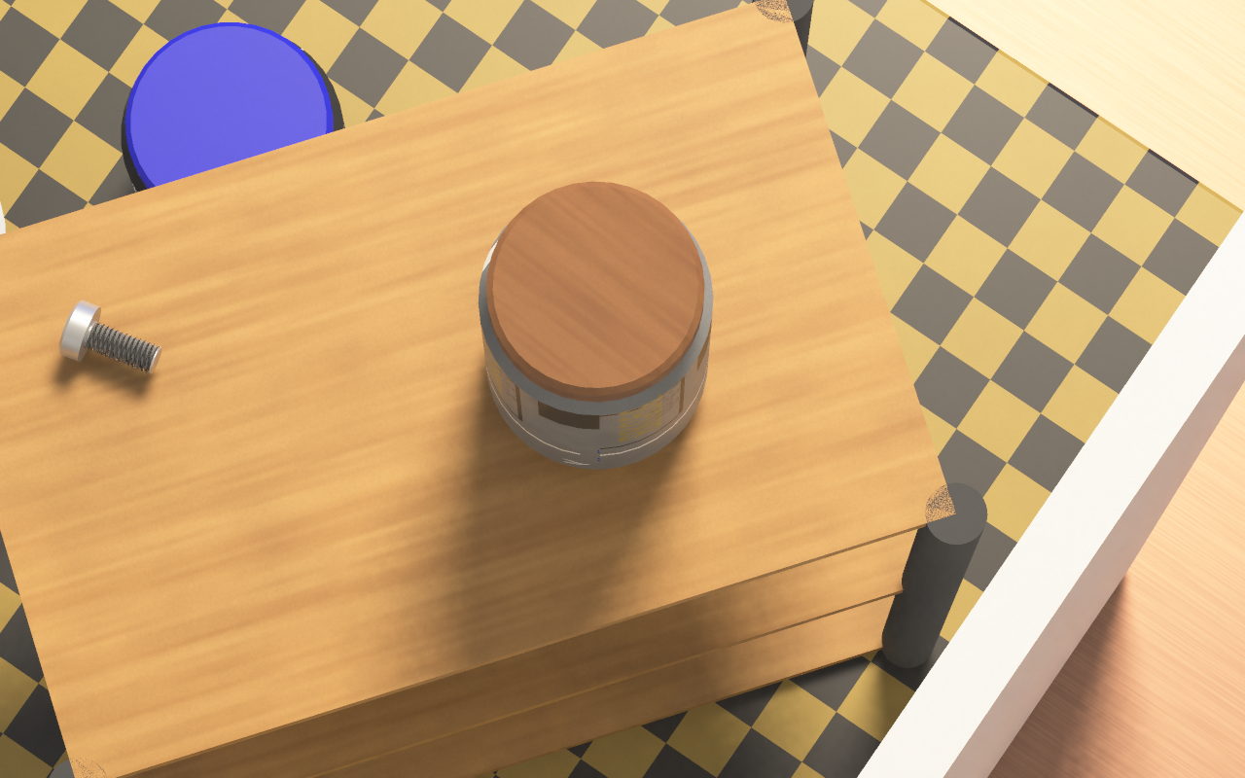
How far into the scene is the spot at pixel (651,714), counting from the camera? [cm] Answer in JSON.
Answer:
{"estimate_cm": 210}
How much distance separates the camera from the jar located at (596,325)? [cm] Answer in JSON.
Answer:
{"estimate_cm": 169}
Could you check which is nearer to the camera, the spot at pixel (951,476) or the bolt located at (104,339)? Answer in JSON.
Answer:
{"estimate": "bolt located at (104,339)"}
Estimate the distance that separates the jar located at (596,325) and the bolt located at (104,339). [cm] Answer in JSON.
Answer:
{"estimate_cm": 20}
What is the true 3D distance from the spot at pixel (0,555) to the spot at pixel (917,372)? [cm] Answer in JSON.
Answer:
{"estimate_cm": 35}
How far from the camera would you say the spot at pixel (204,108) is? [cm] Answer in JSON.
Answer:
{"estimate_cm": 203}
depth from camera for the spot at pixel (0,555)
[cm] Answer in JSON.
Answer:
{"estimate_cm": 212}
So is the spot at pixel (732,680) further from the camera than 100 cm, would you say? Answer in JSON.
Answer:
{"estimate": true}
